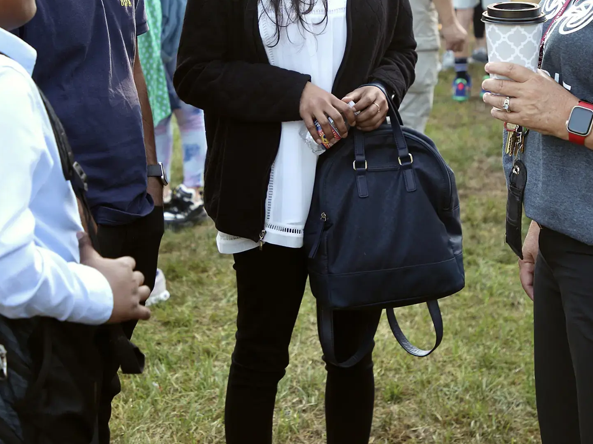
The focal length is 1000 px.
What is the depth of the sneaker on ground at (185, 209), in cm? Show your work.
Edge pixels: (180, 184), (180, 228)
Actual size ~ 24.9 cm
Size in pixels = 228 - 184 = 44 px
Depth = focal length * actual size / size in pixels = 1000 * 24.9 / 44 = 565.9 cm
